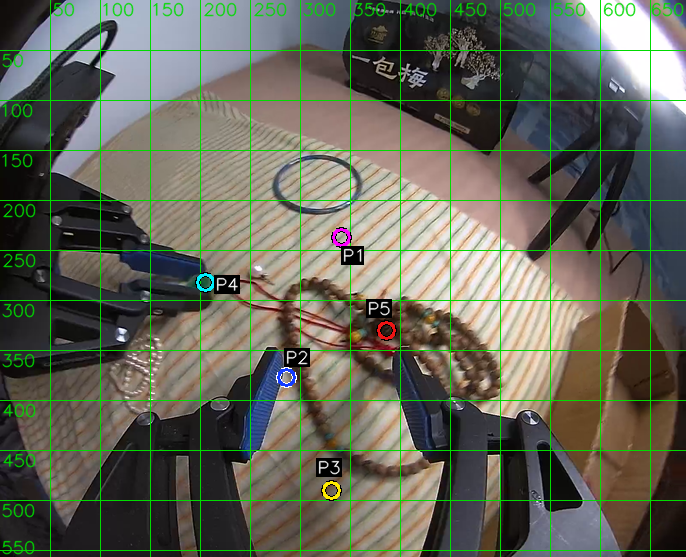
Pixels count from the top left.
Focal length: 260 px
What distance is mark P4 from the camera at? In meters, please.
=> 0.16 m
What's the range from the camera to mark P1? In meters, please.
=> 0.18 m
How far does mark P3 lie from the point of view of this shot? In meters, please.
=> 0.11 m
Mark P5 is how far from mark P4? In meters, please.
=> 0.12 m
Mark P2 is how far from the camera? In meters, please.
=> 0.14 m
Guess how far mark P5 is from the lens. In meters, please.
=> 0.15 m
